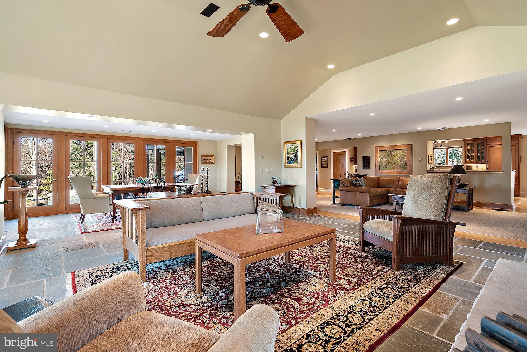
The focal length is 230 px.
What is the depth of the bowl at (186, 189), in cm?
413.8
